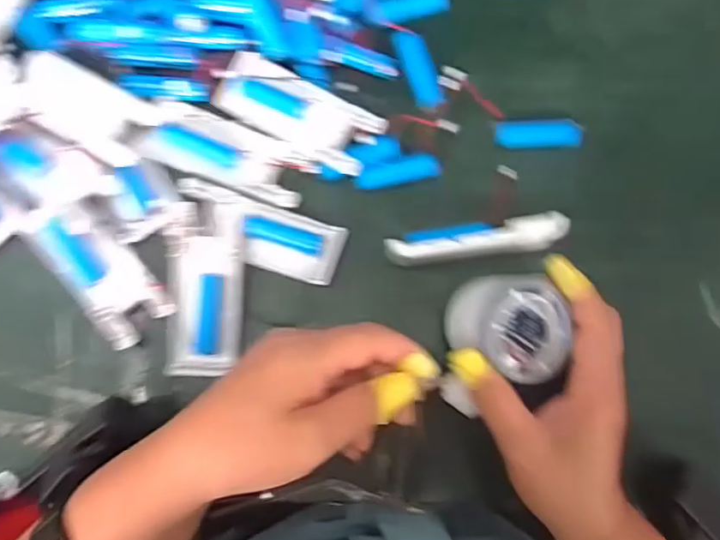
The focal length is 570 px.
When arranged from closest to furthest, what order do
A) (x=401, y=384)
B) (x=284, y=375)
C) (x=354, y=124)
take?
(x=284, y=375) < (x=401, y=384) < (x=354, y=124)

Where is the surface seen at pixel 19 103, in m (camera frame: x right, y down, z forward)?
(-0.210, -0.103, 0.371)

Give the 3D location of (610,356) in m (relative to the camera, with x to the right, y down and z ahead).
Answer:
(0.140, 0.048, 0.306)

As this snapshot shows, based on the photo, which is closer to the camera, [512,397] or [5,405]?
[512,397]

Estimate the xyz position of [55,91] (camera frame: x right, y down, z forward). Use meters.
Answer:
(-0.189, -0.111, 0.374)

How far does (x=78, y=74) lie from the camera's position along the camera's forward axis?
37.9cm

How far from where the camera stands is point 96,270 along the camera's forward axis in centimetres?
37.1

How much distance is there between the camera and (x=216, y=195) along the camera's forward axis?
14.76 inches

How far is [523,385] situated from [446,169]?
5.98 inches

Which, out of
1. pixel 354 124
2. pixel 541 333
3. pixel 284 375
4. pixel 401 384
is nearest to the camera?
pixel 284 375

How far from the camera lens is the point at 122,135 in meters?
0.37

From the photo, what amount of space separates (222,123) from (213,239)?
78 mm

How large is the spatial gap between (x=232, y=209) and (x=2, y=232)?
0.15m

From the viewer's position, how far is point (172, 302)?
1.190 feet

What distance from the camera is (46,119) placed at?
1.216 feet

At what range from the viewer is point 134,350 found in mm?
372

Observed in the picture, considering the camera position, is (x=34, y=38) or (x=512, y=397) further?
(x=34, y=38)

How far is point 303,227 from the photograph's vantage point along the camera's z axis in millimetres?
368

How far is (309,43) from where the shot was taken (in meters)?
0.38

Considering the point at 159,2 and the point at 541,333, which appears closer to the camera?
the point at 541,333

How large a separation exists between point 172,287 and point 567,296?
0.781 ft

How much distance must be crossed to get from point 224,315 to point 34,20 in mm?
229
